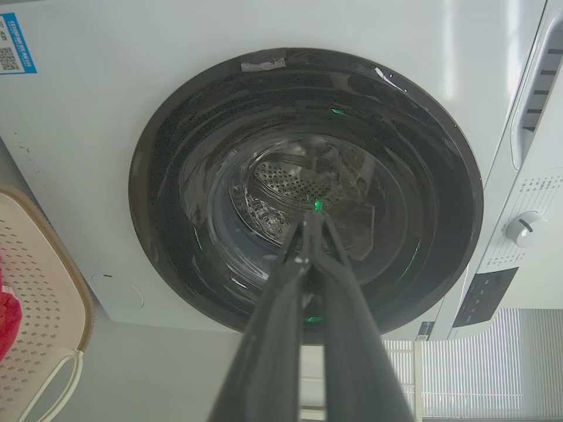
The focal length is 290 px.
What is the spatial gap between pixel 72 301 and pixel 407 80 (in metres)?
0.56

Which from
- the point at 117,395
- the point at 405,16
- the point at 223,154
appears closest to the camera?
the point at 405,16

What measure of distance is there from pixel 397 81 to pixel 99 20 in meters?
0.36

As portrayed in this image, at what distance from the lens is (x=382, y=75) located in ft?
0.98

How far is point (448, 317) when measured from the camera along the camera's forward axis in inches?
21.90

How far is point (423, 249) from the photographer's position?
0.41 meters

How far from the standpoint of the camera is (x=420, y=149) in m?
0.33

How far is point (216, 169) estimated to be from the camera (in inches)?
17.05

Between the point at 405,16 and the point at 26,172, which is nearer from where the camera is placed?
the point at 405,16

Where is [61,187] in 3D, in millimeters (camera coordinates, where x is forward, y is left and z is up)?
(504, 355, 39)

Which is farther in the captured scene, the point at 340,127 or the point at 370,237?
the point at 370,237

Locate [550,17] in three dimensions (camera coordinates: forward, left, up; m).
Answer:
(0.263, -0.295, 0.215)

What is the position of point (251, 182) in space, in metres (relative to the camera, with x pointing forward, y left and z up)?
(0.485, 0.047, 0.048)

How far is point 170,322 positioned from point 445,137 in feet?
2.07

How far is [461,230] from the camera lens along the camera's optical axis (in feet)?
1.25

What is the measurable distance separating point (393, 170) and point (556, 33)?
238 millimetres

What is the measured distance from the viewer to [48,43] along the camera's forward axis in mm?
380

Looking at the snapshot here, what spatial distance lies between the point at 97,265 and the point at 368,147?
549 millimetres

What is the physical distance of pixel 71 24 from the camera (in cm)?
36.3

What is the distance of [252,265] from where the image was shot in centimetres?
53.7

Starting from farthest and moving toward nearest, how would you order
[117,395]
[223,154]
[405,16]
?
[117,395] > [223,154] > [405,16]

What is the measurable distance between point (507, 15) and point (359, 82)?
0.18m

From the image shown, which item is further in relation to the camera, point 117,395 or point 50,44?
point 117,395
